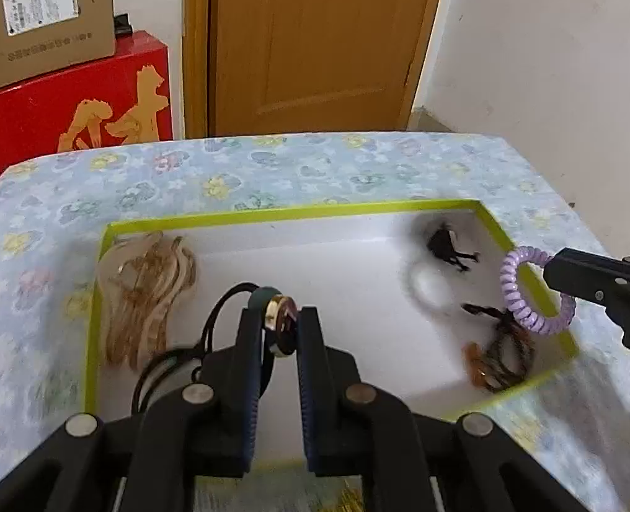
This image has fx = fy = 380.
Measured from the camera, the spot at [501, 106] is 45.8 inches away.
The depth gap between the spot at [540, 420] and the farther spot at [443, 17] is 38.3 inches.
Comparing how far the spot at [588, 258] and the spot at [371, 6] are from the camera, the farther is the spot at [371, 6].
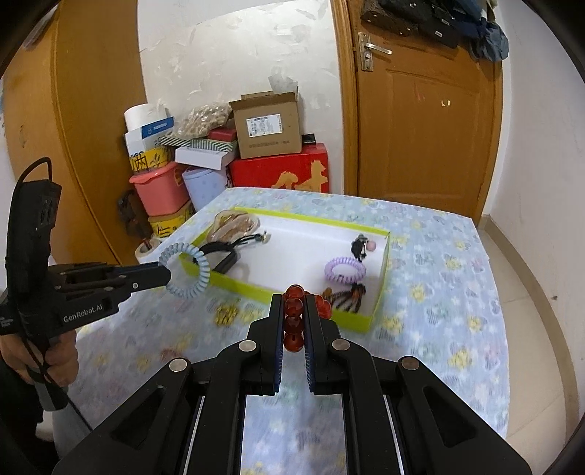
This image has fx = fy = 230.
Measured from the camera, the spot at [188, 72] is 28.6 inches away.
The depth gap between the spot at [352, 353] and the farther spot at [405, 214] is 12.6 inches.
Comparing how far the spot at [293, 130] and the spot at [308, 326] are from the camera, the farther is the spot at [293, 130].
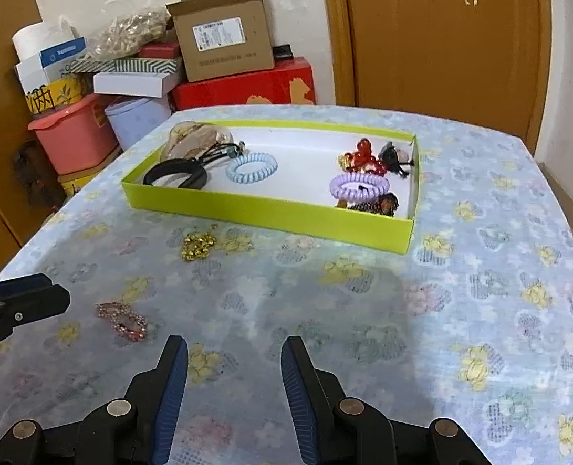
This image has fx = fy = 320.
Measured from the camera, the spot at [340, 140] is 13.8 inches away.
The depth gap between the spot at [180, 305] and the farther spot at [220, 73] is 23.6 inches.
Comparing how far the spot at [464, 298] and the spot at [242, 95] are from the camera, the farther is the spot at [242, 95].
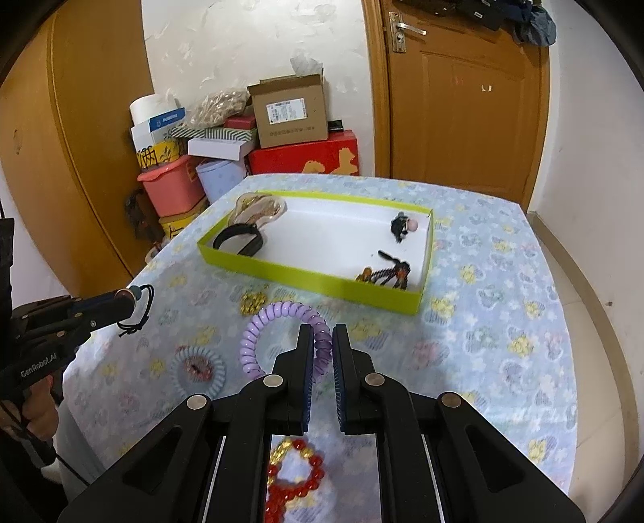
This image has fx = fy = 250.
Measured from the camera, the spot at [304, 478] is 5.1 inches away.
The depth gap between the spot at [213, 337] and the farther spot at [360, 190] is 7.4 inches.
Comparing how far the spot at [341, 357] and the spot at [300, 221] are from the camera, the farther is the spot at [300, 221].
